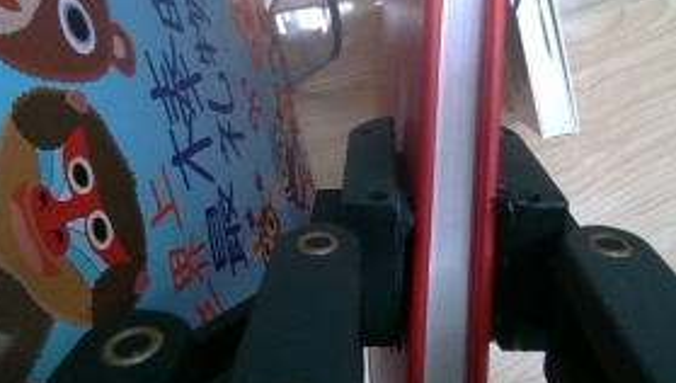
[INFO] the spot at pixel <15, 10> depth value: 91 mm
[INFO] depth to the blue book at <20, 107>: 88 mm
[INFO] larger camera distance the spot at pixel <514, 248> or the spot at pixel <260, 49>: the spot at pixel <260, 49>
[INFO] the blue book at <20, 107> → the spot at pixel <514, 248> length: 83 mm
[INFO] the spot at pixel <648, 173> distance from lens: 380 mm
